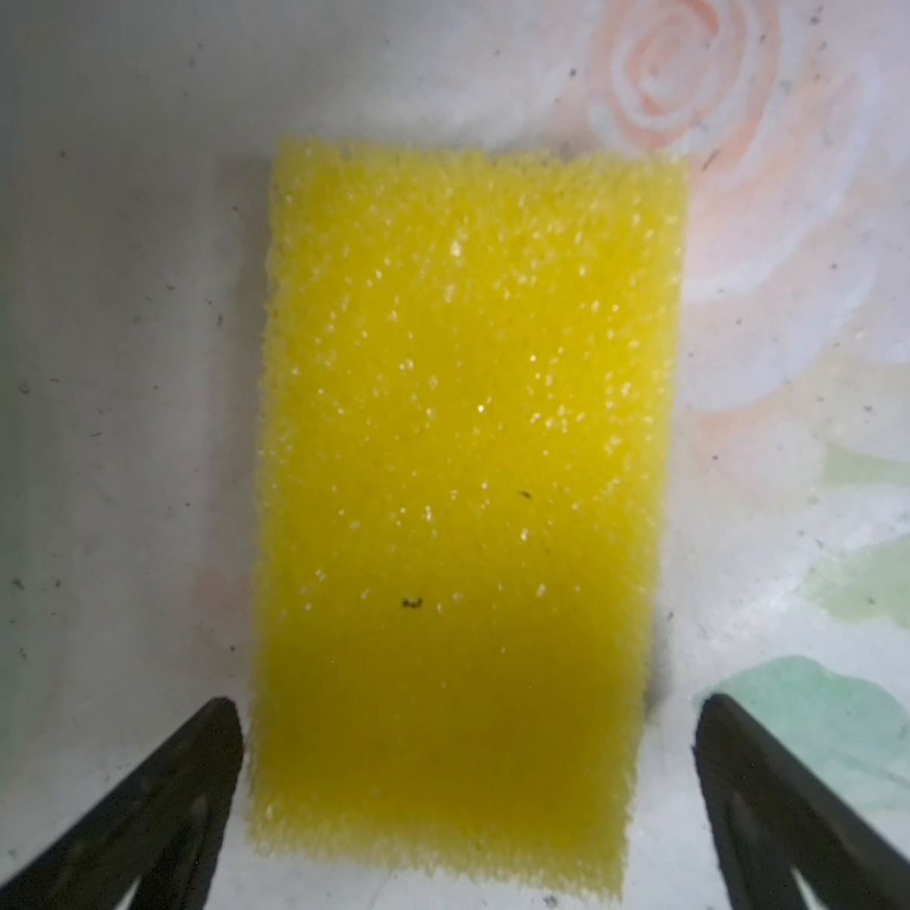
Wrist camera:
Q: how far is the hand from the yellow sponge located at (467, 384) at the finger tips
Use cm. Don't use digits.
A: Six centimetres.
